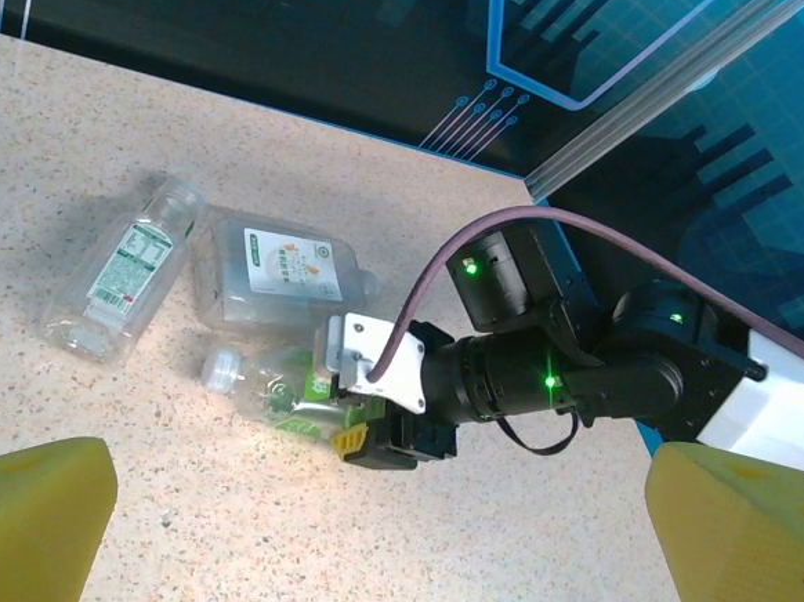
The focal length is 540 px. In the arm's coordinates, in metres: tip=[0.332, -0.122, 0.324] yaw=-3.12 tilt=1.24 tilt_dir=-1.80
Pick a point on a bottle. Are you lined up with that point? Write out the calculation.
Bottle: pixel (100, 312)
Going straight down, the gripper lands: below the picture
Gap right in the picture: about -0.038 m
Gap up in the picture: about 0.155 m
Picture right, in the arm's axes = (cos(yaw), sin(yaw)) = (cos(-3.12), sin(-3.12)) = (-1.000, -0.022)
Picture up, in the arm's axes = (-sin(yaw), cos(yaw)) = (0.022, -1.000)
Move = gap right * picture right + gap up * picture up = -0.038 * (-1.000, -0.022) + 0.155 * (0.022, -1.000) = (0.041, -0.154) m
Goal = tip + move = (0.332, -0.122) + (0.041, -0.154) = (0.373, -0.276) m
Distance to move = sqrt(0.041^2 + (-0.154)^2) = 0.159 m
Lined up (within 0.02 m)? 0.159 >= 0.02, so no
